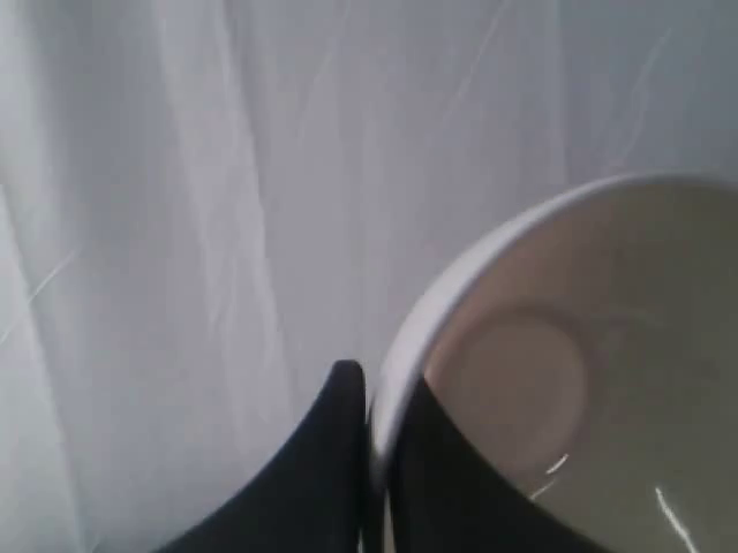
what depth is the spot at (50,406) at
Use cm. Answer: 49.9 cm
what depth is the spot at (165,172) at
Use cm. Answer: 45.7 cm
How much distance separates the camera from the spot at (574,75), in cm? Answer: 44.3 cm
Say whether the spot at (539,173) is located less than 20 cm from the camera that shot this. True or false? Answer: false
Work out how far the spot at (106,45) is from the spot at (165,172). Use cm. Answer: 10.1 cm
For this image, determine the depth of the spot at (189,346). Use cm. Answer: 49.0 cm
